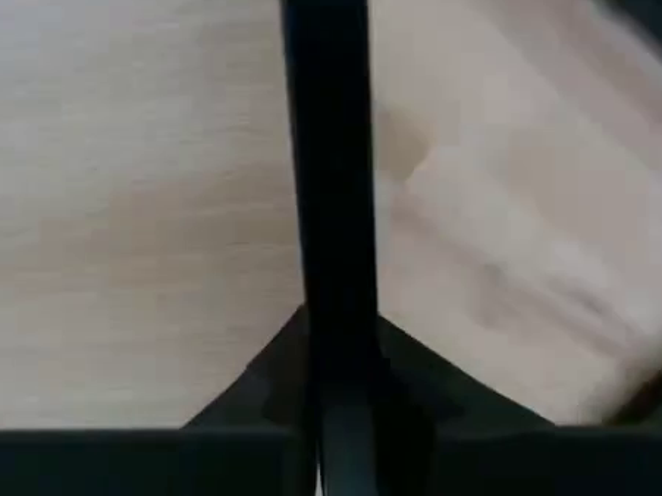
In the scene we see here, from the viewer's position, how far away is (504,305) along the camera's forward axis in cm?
27.8

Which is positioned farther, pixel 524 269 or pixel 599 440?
pixel 524 269

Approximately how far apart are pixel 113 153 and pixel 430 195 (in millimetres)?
167

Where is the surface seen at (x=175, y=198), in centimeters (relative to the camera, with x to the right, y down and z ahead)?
(-8.3, -2.6, 24.7)

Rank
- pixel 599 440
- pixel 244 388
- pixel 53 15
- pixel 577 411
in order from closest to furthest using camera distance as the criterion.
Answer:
pixel 599 440, pixel 244 388, pixel 53 15, pixel 577 411

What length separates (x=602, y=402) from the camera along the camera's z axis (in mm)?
297

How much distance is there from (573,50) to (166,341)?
0.864 ft

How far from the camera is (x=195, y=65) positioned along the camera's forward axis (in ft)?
0.750

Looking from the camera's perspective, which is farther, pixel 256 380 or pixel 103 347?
pixel 103 347

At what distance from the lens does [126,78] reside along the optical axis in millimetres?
228

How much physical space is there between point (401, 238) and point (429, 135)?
56 millimetres

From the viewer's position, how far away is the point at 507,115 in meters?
0.247

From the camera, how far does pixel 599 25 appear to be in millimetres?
239

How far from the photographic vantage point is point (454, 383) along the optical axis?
7.0 centimetres

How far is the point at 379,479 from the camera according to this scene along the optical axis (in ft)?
0.266

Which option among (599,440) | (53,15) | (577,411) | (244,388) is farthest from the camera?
(577,411)

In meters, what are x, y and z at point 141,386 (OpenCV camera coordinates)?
(-0.114, 0.084, 0.278)

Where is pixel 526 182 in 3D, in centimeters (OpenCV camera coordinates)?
(10.2, -3.4, 25.8)

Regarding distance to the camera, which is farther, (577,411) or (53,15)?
(577,411)

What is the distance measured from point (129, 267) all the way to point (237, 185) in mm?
77

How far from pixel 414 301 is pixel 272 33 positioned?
0.160 m

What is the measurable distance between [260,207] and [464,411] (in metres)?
0.203

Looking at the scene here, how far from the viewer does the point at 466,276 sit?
0.271m
